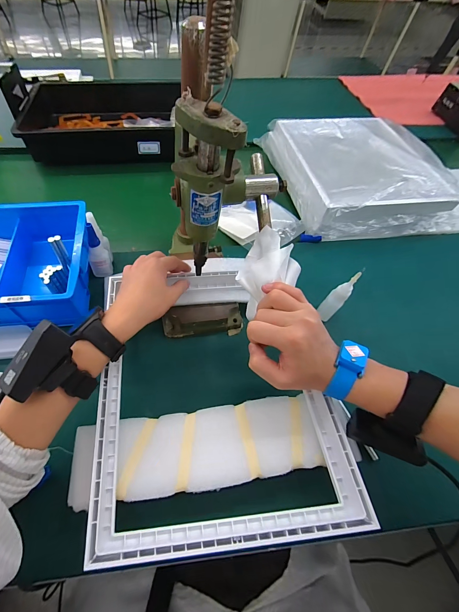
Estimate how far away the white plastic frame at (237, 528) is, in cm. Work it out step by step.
Endpoints: (86, 523), (379, 523)
Real span ≈ 36.9 cm
Span in the image = 379 - 86 = 293 px
Focal length ≈ 270 px
Distance = focal length × real span / span in the image = 270 × 36.9 / 293 = 34.0 cm
